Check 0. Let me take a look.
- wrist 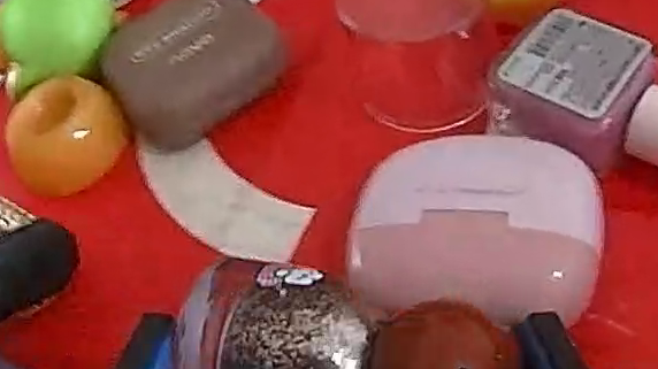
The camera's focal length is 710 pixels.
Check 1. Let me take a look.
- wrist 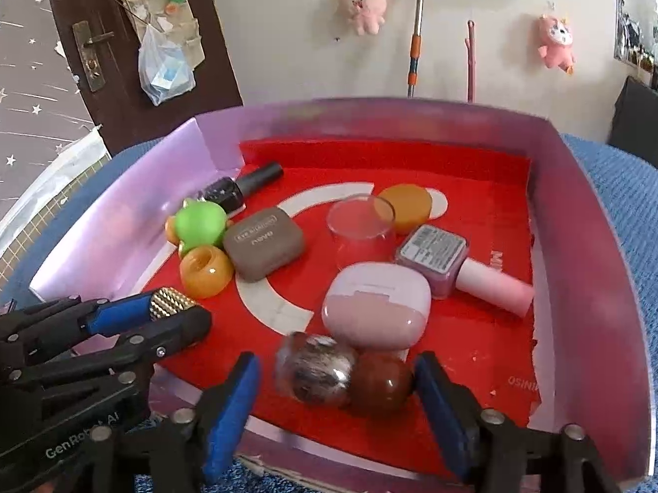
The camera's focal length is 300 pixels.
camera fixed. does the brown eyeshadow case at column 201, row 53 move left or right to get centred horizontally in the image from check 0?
right
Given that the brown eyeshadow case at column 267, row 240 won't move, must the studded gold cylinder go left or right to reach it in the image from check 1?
right
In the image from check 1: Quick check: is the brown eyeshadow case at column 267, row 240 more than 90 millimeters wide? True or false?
false
